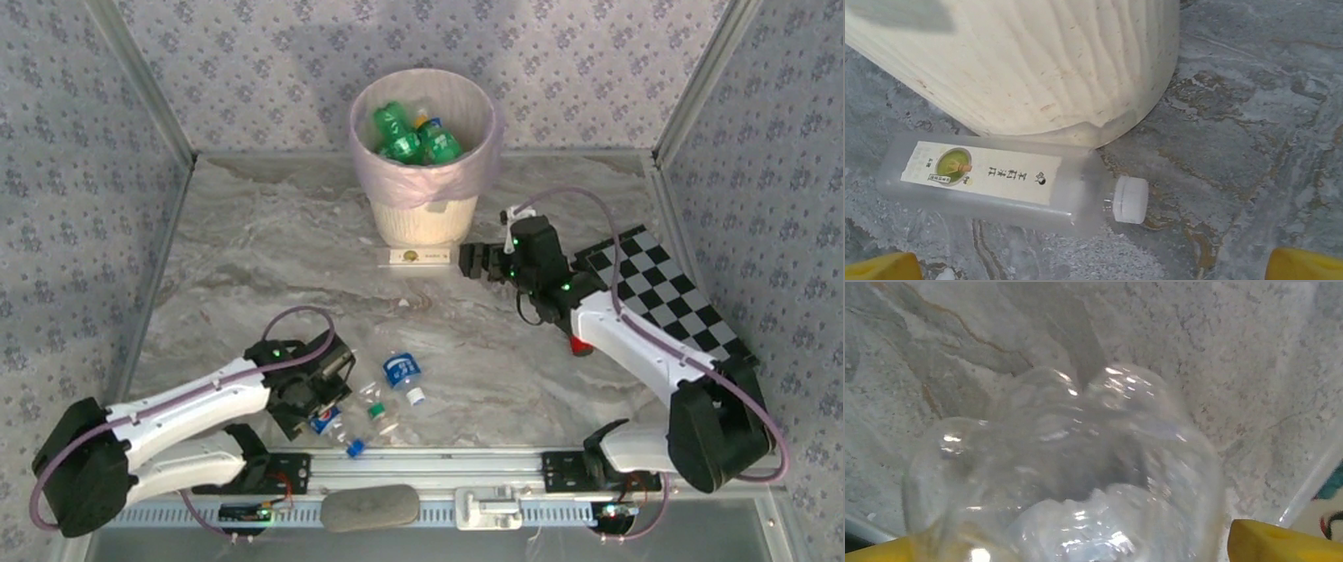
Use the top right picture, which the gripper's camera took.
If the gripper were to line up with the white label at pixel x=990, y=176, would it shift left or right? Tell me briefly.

Should be left.

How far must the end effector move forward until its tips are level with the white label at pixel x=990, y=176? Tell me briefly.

13.6 cm ahead.

